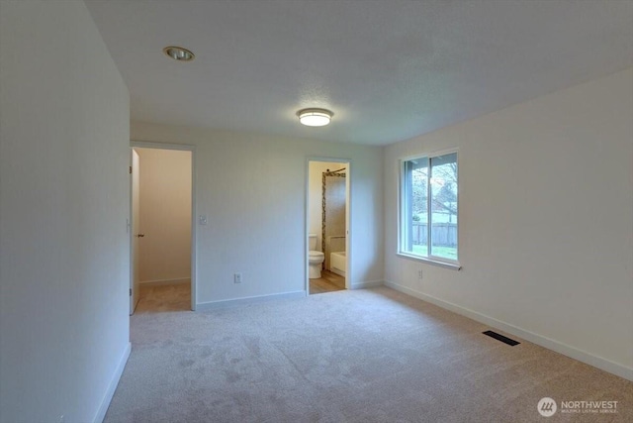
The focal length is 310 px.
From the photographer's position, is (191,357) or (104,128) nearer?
(104,128)

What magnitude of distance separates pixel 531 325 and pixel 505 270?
1.80 ft

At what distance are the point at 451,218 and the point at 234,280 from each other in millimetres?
2969

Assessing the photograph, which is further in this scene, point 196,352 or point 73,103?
point 196,352

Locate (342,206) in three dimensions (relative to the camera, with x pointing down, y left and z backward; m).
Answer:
(-0.11, -0.56, -6.62)

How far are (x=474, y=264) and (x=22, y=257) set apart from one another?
3864 mm

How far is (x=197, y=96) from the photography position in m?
2.90

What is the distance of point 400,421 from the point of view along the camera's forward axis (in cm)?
189

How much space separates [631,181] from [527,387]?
5.65ft

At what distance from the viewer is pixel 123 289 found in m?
2.59

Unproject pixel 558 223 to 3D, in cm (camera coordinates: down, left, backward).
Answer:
(11, -218, -279)

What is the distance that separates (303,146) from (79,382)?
369 centimetres

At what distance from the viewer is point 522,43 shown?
1.97 meters

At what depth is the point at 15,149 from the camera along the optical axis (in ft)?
3.16

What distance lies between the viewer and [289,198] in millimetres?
4500

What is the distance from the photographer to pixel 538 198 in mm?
2949

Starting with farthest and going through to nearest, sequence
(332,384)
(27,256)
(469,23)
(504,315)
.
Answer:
1. (504,315)
2. (332,384)
3. (469,23)
4. (27,256)

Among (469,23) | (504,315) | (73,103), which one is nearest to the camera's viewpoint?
(73,103)

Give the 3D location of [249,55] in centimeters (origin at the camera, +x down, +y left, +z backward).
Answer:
(-107, 46, -214)

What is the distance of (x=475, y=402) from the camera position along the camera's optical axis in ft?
6.77

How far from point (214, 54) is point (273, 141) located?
7.41ft

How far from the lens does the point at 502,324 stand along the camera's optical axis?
3.28 metres

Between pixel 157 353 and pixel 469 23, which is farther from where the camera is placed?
pixel 157 353
